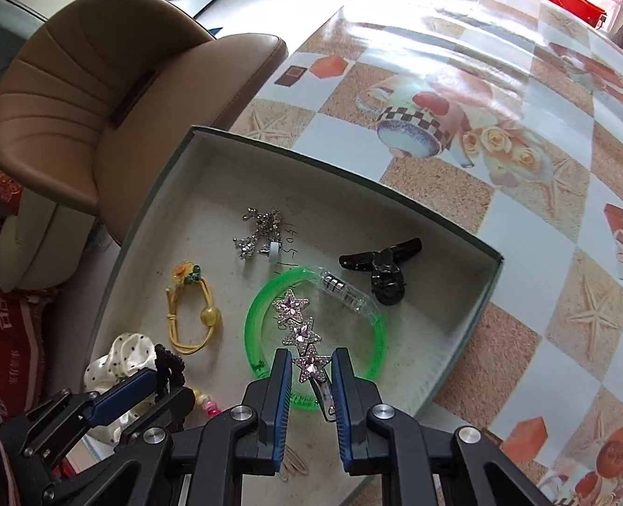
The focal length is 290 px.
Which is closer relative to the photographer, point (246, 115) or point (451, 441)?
point (451, 441)

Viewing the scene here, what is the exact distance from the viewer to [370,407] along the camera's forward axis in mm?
76

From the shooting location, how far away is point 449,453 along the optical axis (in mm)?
57

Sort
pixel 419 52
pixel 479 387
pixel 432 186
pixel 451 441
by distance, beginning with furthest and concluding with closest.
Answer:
1. pixel 419 52
2. pixel 432 186
3. pixel 479 387
4. pixel 451 441

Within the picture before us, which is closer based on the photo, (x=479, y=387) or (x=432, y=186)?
(x=479, y=387)

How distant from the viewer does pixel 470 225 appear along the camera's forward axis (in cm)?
14.9

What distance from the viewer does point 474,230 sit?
0.485ft

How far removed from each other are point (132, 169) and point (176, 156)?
36.2 centimetres

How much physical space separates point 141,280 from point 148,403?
3.78 inches

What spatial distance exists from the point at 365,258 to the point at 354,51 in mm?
187

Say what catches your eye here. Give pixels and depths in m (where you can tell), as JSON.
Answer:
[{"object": "translucent green plastic bangle", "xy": [256, 330]}, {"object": "rhinestone star clip", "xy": [300, 336], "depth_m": 0.132}, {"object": "glossy checked tablecloth", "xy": [550, 200]}, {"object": "shallow grey-lined tray", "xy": [456, 290], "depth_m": 0.141}]

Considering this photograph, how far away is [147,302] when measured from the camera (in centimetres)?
20.0

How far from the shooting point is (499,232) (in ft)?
0.468

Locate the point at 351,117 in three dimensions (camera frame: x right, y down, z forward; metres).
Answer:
(0.028, -0.097, 0.187)

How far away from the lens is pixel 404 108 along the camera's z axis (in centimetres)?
17.7

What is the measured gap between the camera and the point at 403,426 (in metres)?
0.066

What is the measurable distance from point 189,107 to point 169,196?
34.5cm

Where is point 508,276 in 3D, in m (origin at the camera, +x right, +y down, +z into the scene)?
(0.113, 0.010, 0.136)
